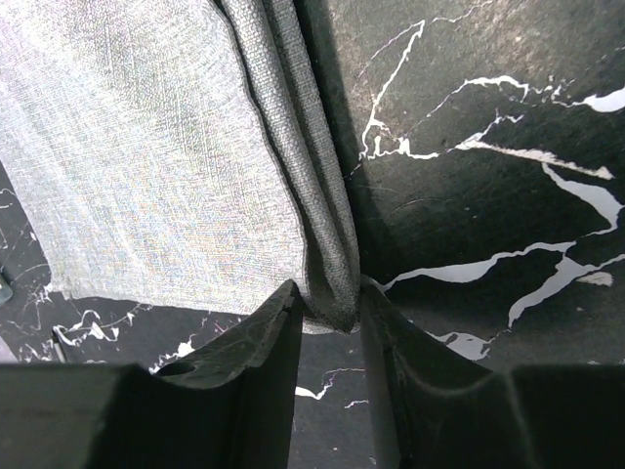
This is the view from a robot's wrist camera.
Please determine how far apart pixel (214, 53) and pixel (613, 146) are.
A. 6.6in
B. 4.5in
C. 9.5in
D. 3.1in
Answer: B
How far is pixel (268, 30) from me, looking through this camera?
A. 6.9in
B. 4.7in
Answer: B
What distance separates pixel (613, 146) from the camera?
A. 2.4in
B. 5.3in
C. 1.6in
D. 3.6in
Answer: D
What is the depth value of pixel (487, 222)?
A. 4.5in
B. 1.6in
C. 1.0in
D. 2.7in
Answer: A
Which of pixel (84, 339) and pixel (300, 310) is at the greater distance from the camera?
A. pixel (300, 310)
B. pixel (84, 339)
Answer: B
